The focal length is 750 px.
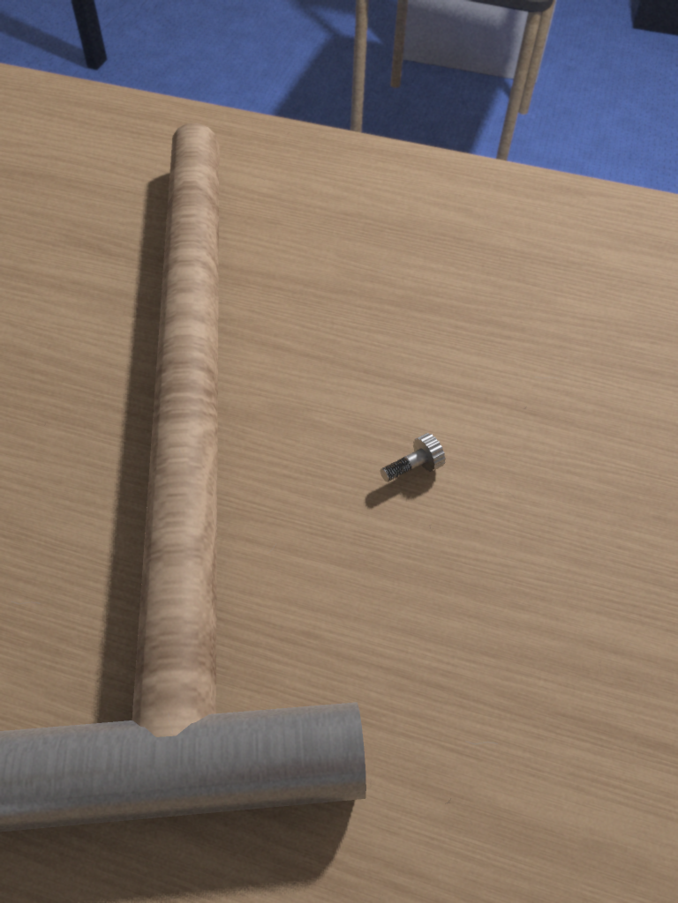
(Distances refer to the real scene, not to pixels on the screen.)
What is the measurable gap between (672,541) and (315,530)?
0.134 meters

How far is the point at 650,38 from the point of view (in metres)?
2.415

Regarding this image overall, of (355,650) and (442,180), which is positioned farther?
(442,180)

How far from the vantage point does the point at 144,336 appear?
0.335m

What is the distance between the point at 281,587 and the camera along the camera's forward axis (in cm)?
26.6

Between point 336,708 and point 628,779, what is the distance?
9.4 centimetres

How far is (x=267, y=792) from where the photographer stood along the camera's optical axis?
0.208 metres

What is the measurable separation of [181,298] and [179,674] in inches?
6.29

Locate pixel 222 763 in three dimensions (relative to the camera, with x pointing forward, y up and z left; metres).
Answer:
(0.207, -0.086, 0.032)

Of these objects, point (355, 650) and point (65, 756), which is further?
point (355, 650)

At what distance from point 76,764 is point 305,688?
0.074 metres

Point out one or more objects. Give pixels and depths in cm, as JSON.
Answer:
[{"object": "hammer", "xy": [179, 603], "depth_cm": 23.4}]

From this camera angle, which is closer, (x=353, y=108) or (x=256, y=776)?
(x=256, y=776)

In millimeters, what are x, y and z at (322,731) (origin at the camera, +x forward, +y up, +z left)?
(212, -79, 5)

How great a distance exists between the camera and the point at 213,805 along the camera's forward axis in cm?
20.8

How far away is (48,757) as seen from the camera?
20.6 cm

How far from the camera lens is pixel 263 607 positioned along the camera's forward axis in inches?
10.30

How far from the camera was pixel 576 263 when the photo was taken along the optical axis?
1.220 ft
